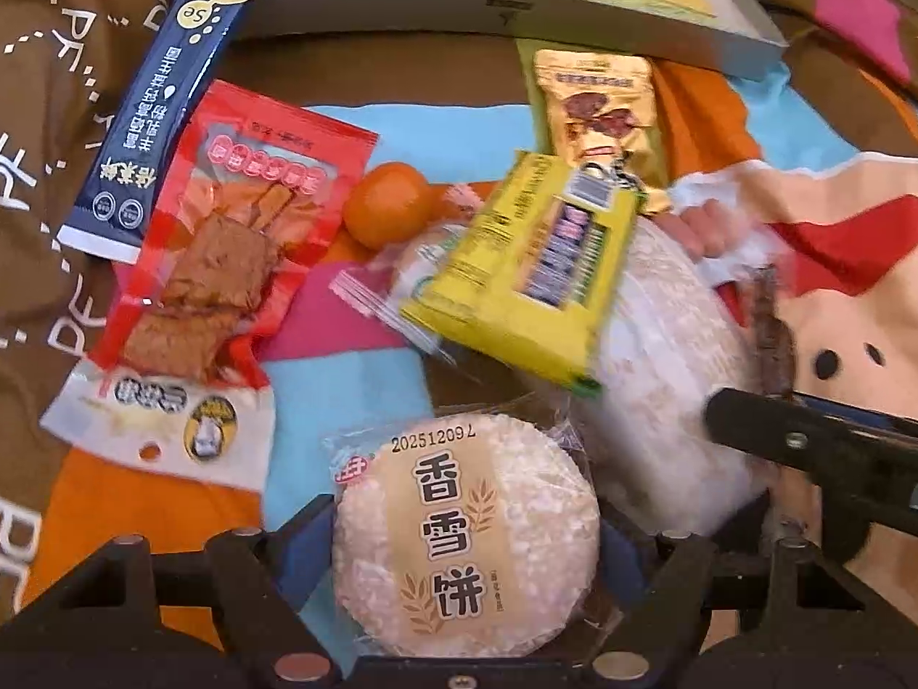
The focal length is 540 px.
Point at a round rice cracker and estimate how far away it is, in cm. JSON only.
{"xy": [466, 537], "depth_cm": 12.1}
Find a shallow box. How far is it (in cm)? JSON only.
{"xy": [508, 18], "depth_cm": 23.3}
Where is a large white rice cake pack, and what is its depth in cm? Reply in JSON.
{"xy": [667, 374], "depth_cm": 17.1}
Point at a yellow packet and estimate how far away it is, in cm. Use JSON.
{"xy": [530, 272], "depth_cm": 15.9}
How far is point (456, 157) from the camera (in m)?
0.229
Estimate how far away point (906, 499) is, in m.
0.090
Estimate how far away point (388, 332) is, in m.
0.201
